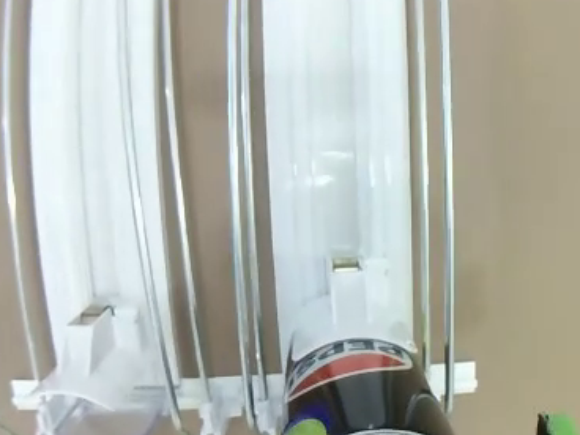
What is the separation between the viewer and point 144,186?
0.265m

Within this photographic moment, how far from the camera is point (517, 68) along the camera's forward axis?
257 millimetres

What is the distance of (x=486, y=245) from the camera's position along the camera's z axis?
268mm

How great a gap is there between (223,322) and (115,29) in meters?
0.151

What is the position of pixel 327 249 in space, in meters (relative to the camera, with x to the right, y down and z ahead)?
(0.017, 0.015, 0.264)

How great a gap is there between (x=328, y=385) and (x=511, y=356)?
0.147 meters

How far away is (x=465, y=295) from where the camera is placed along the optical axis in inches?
10.67

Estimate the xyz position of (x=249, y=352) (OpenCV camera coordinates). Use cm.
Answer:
(-2.0, 6.5, 27.4)

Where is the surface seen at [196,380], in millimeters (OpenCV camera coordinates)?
(-48, 80, 276)

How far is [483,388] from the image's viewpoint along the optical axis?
0.277 meters

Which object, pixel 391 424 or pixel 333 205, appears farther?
pixel 333 205

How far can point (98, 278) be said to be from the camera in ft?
0.887

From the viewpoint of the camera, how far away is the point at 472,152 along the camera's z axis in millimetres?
263

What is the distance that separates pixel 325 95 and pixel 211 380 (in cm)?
14.9

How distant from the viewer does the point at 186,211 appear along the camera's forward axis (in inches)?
10.59

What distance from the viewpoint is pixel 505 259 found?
0.268 m

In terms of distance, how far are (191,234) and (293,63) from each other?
9.2 centimetres

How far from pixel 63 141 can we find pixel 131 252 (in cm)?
6.5

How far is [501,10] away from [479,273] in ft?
0.430

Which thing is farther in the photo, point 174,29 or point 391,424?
point 174,29

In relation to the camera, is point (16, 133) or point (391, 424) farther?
point (16, 133)
